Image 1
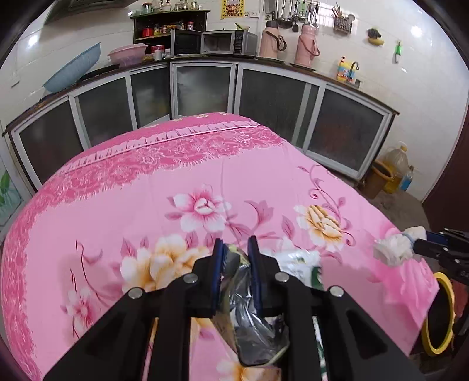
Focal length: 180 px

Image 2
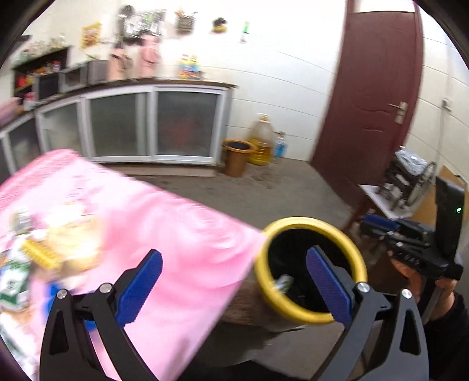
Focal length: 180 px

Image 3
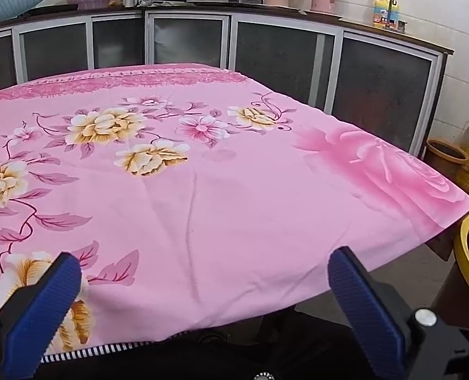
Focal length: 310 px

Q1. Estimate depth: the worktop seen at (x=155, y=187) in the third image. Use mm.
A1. ~309 mm

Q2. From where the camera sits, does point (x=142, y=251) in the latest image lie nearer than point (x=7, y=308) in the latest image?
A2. no

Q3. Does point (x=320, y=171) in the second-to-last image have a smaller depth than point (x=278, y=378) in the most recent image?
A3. no

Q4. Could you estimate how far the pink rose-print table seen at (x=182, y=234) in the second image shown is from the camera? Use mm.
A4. ~271 mm

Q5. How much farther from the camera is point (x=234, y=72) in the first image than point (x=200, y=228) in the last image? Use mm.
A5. 794 mm

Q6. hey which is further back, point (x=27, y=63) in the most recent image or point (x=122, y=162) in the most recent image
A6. point (x=27, y=63) in the most recent image

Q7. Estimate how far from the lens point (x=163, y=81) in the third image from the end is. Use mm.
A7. ~1270 mm

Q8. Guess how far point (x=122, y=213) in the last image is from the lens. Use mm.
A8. ~265 mm

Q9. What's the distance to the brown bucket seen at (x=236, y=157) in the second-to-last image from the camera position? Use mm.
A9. ~1393 mm

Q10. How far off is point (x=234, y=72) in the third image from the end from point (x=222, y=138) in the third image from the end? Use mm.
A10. ~966 mm

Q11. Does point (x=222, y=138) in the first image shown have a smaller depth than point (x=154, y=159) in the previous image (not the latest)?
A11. yes

